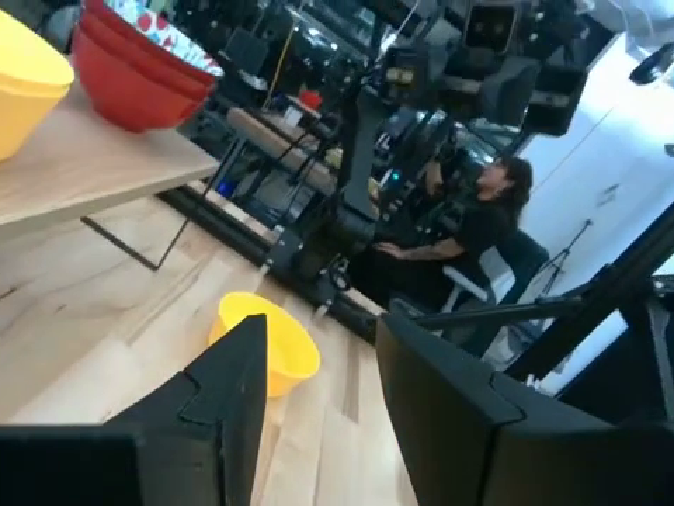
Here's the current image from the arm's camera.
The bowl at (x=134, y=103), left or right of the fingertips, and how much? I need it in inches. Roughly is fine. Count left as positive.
5

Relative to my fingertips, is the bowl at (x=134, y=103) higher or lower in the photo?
higher

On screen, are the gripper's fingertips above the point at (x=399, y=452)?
yes

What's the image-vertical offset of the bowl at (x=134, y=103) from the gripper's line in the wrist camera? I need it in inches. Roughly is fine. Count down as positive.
-2

